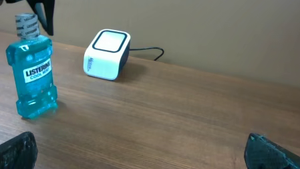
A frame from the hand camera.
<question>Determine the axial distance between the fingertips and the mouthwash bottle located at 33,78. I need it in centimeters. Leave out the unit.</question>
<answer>23.5</answer>
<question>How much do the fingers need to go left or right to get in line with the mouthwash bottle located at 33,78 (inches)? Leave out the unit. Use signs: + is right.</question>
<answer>-6.9</answer>
